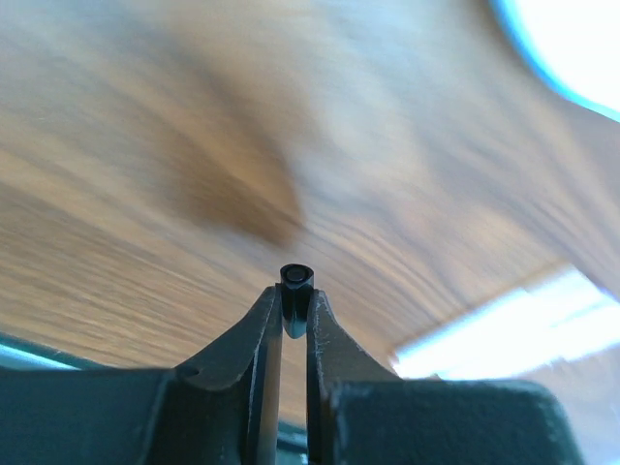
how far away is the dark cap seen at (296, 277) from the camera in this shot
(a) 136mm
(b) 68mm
(a)
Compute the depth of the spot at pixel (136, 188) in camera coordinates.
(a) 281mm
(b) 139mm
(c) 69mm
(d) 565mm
(b)
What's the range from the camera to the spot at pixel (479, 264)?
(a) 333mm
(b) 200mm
(b)
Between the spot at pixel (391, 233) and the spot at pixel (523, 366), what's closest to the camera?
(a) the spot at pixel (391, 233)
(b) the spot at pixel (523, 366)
(a)
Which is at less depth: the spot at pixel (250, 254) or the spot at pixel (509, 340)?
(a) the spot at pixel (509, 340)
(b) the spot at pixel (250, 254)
(b)
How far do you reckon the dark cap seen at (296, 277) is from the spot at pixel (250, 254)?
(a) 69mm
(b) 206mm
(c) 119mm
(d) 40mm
(d)
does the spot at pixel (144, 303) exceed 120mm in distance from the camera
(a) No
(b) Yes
(b)
